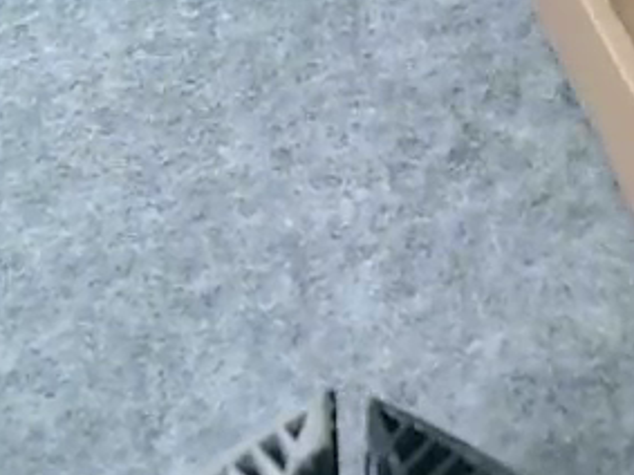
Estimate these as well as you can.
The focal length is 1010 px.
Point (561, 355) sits 0.21 metres from the camera.
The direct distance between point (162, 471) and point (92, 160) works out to 0.10 metres.
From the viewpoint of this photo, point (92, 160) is 0.28 metres away.
